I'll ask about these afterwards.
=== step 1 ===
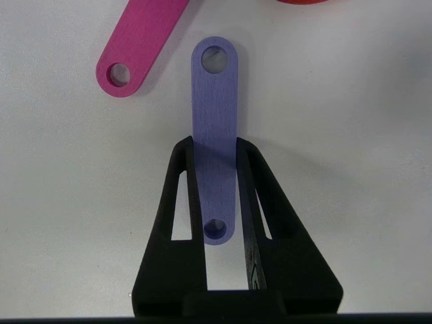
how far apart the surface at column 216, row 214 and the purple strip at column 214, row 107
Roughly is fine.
Around 4 centimeters, point to point.

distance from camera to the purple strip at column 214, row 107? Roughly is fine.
11 centimeters, roughly.

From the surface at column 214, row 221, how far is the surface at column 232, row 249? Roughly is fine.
I'd say 2 centimeters.

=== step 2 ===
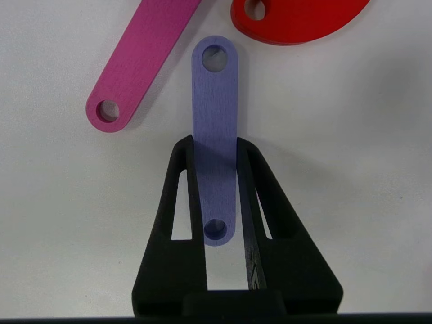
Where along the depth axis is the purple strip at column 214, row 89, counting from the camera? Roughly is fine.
The purple strip at column 214, row 89 sits about 10 centimeters away.

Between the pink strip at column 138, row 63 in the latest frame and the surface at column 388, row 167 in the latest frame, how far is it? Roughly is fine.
Roughly 10 centimeters.

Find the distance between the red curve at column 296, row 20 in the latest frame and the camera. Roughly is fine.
I'd say 9 centimeters.

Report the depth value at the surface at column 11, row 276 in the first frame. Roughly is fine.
The depth is 13 centimeters.

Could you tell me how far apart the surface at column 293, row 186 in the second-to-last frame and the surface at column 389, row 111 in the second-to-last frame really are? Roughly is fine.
It comes to 5 centimeters.

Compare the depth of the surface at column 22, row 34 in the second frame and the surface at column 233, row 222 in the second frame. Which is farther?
That's the surface at column 233, row 222 in the second frame.

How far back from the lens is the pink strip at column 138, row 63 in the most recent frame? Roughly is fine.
About 9 centimeters from the camera.

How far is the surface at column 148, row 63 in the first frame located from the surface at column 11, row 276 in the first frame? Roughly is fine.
approx 12 centimeters

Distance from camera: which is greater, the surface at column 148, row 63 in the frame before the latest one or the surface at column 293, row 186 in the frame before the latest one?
The surface at column 293, row 186 in the frame before the latest one lies farther out.

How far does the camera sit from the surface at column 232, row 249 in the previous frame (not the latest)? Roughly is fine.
Depth: 14 centimeters.

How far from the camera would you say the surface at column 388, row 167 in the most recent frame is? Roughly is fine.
The camera is 11 centimeters from the surface at column 388, row 167 in the most recent frame.

